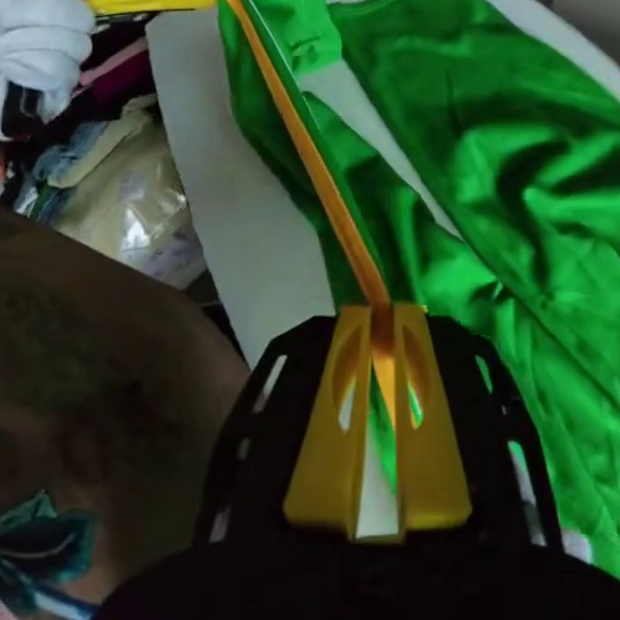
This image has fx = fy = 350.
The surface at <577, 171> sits 0.20 meters from the camera.
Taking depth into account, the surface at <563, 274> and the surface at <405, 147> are 0.16 meters apart.
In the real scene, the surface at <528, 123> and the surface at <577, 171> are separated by 0.06 meters, point to point.
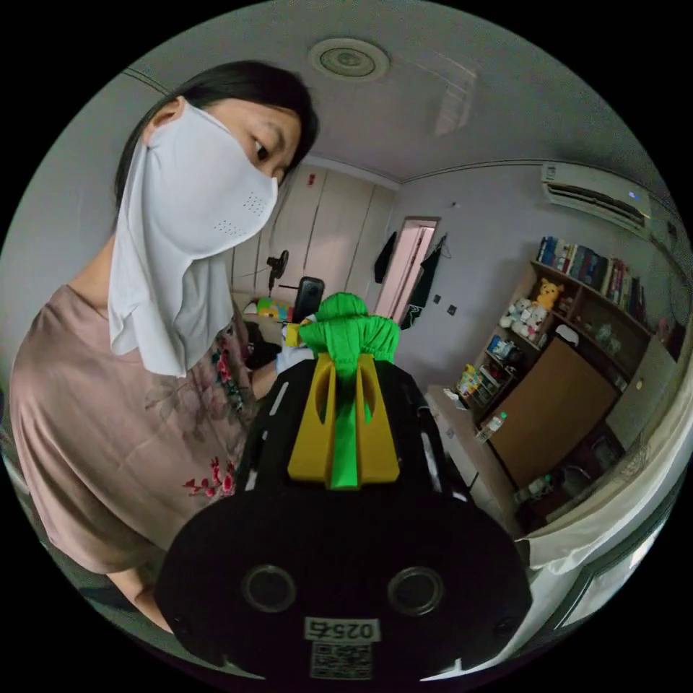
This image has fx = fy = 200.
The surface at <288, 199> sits 2.71 meters from the camera.
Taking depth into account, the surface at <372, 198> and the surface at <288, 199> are 1.43 meters apart.
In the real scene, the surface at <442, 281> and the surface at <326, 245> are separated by 2.18 meters, point to point.
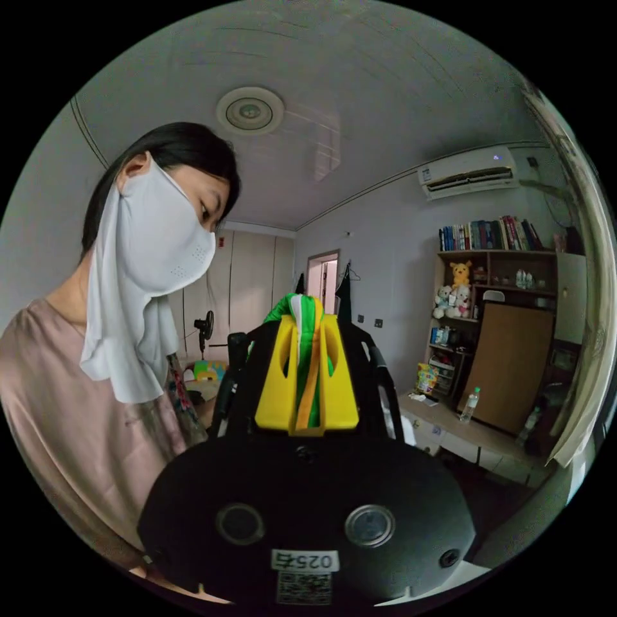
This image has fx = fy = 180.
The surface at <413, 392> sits 1.19 meters from the camera.
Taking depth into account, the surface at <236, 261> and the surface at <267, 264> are 0.61 meters apart.
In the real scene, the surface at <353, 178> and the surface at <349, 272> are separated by 1.19 meters, point to point.
